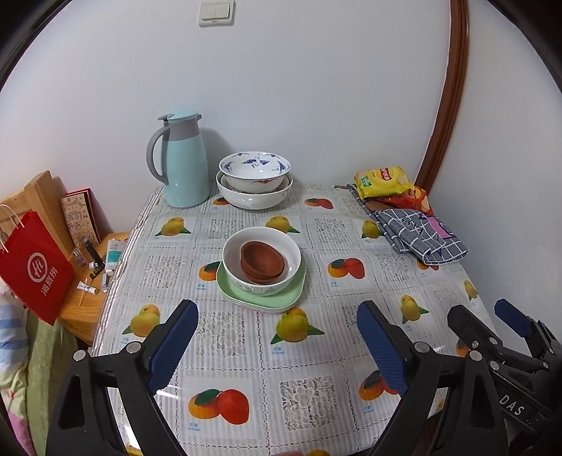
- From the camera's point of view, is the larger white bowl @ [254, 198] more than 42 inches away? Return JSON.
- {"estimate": false}
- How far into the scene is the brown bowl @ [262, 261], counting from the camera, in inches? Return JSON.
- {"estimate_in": 13.6}
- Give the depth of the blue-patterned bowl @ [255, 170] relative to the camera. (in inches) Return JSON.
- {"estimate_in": 23.1}
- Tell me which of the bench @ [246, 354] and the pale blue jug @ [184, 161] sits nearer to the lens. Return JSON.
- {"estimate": "bench"}
